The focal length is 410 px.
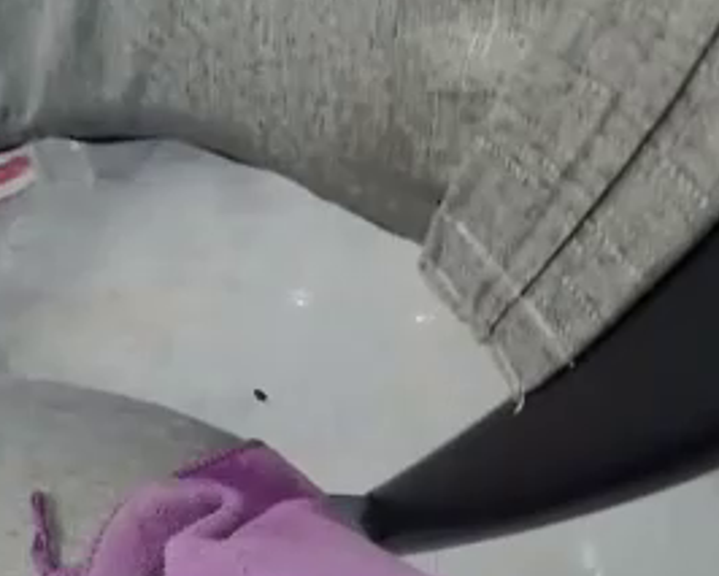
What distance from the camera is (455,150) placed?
11.0cm

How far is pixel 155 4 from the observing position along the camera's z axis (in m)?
0.141

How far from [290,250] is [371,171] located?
102.9cm

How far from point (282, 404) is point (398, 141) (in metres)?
0.663

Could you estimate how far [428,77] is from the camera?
0.357 feet

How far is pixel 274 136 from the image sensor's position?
153mm

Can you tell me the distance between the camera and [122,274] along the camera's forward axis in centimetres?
91.6

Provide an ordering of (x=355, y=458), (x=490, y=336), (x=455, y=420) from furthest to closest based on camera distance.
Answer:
(x=455, y=420) > (x=355, y=458) > (x=490, y=336)

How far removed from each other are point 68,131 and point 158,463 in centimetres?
17.3

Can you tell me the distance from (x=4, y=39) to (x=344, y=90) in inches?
6.96

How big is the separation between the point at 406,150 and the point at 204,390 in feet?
2.239

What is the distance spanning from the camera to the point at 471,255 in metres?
0.115

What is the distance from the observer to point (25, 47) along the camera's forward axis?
5.87 inches

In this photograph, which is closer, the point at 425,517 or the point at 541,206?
the point at 541,206

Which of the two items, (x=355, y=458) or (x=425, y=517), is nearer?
(x=425, y=517)

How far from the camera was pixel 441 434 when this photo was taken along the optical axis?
753mm

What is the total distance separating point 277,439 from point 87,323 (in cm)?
50.4

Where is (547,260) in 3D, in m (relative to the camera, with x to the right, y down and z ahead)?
(0.042, -0.007, 0.097)

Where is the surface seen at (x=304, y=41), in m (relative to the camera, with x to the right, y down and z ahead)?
(-0.013, -0.079, 0.128)

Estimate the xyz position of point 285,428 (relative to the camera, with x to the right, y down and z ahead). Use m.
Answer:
(-0.121, 0.242, 0.676)

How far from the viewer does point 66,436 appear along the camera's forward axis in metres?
0.142

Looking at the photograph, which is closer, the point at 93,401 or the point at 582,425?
the point at 582,425

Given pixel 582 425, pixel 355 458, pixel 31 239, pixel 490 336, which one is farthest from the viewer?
pixel 31 239
